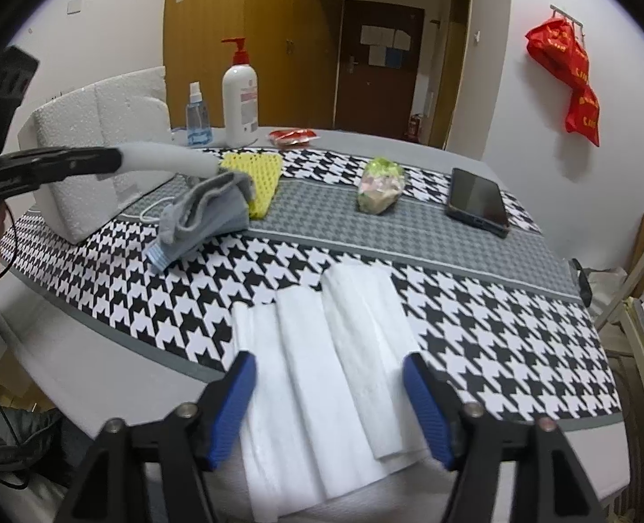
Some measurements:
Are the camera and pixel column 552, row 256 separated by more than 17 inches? no
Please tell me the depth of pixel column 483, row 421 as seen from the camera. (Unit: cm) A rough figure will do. 6 centimetres
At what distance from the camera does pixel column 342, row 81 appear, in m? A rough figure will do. 3.17 metres
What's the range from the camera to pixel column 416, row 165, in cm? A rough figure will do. 39 centimetres
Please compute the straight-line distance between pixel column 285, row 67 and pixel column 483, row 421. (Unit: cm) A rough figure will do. 221 centimetres
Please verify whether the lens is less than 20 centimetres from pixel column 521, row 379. yes
